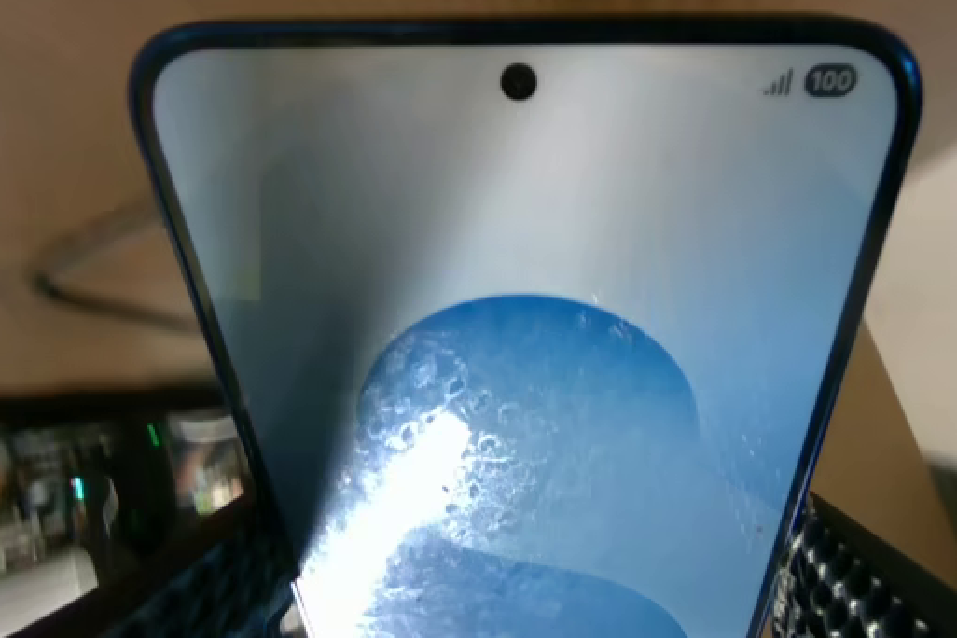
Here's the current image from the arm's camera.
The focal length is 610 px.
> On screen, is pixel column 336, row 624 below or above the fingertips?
Below
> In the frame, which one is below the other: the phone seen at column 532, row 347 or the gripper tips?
The gripper tips
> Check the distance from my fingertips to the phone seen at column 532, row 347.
About 1.5 in
